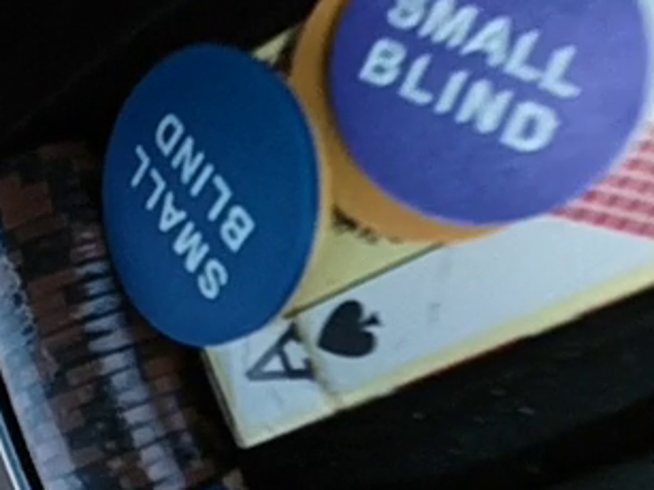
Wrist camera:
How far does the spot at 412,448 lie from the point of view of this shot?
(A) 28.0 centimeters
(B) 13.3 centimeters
(B) 13.3 centimeters
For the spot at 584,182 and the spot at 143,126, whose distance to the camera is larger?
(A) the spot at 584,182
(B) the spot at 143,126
(B) the spot at 143,126
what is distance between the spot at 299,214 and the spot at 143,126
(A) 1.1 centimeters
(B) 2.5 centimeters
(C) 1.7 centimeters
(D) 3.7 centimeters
(D) 3.7 centimeters
